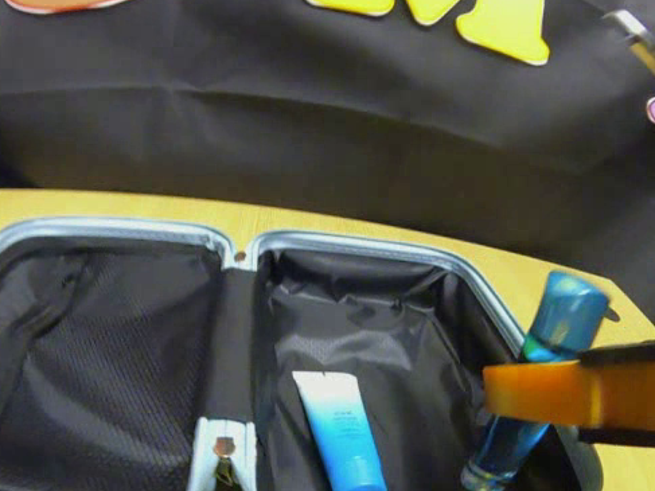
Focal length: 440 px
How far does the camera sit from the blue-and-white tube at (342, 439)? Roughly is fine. Estimated at 24 centimeters.
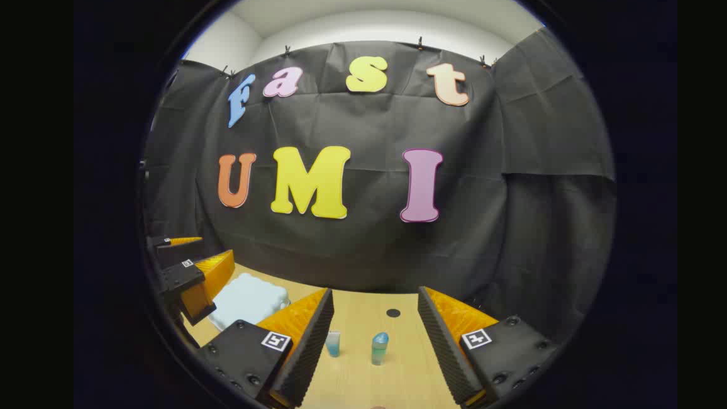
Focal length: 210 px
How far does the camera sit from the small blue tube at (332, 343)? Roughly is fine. Estimated at 38 centimeters.
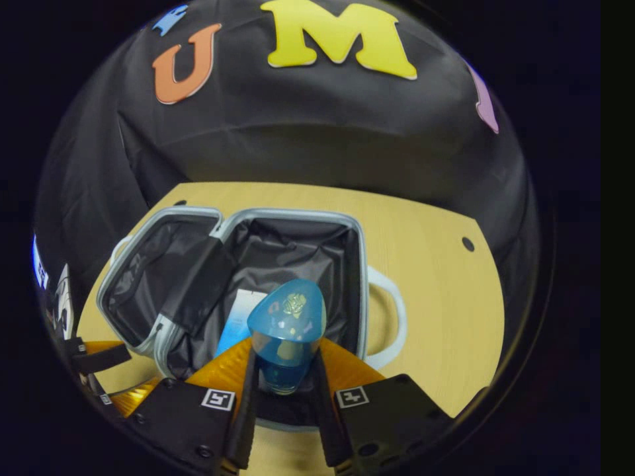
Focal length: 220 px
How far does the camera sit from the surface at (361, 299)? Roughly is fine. Estimated at 22 centimeters.
